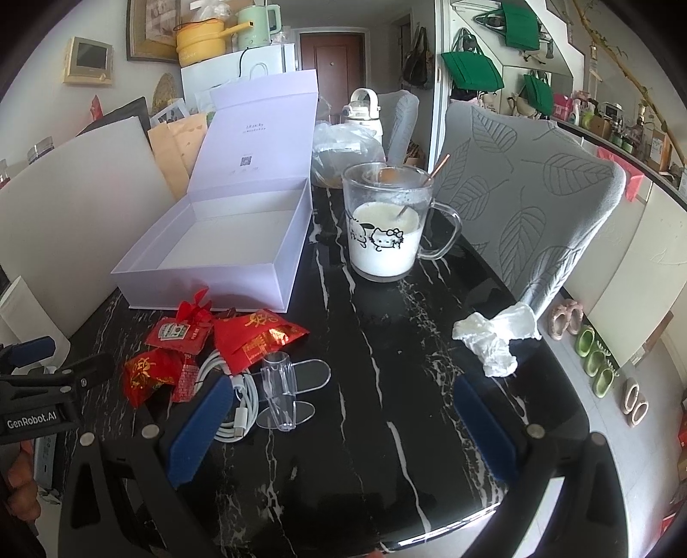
How far is the surface at (308, 339) from where the picture was taken? Don't use digits. -> twenty-three centimetres
Estimate the distance between the camera and the surface at (512, 180). Don't use digits. -> thirty-eight centimetres
Which of the surface at (477, 353) or the surface at (526, 262) is the shorter distance from the camera? -> the surface at (477, 353)
